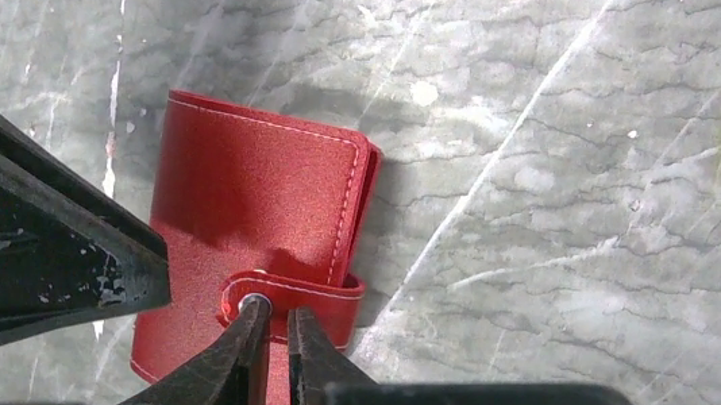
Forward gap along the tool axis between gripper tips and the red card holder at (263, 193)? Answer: About 2.9 centimetres, forward only.
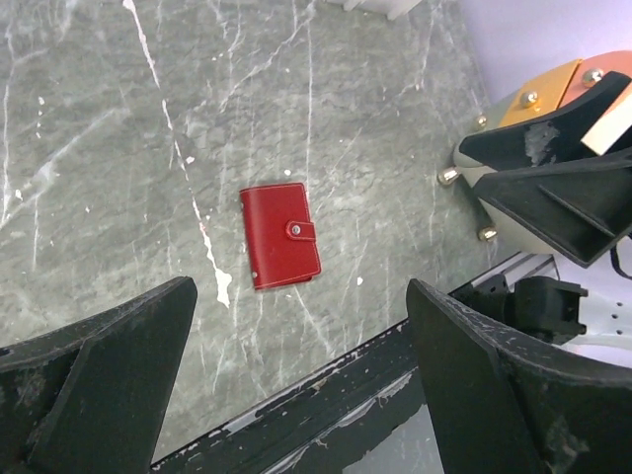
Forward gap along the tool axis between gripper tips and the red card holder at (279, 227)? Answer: About 19.3 centimetres, forward only.
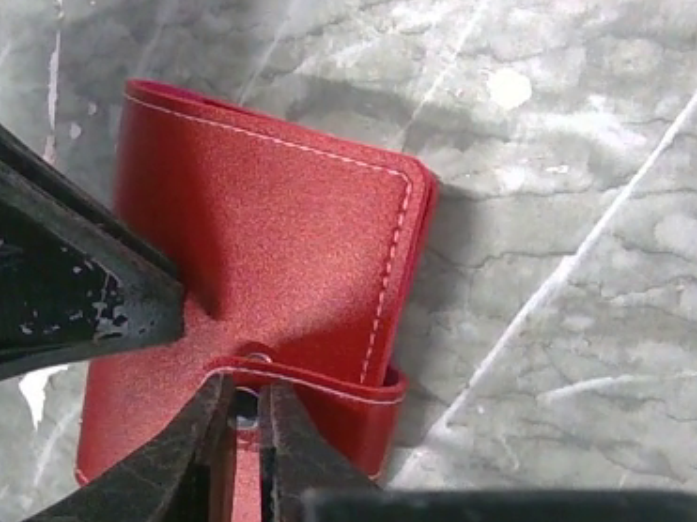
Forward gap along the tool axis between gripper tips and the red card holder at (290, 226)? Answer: About 2.3 centimetres, forward only.
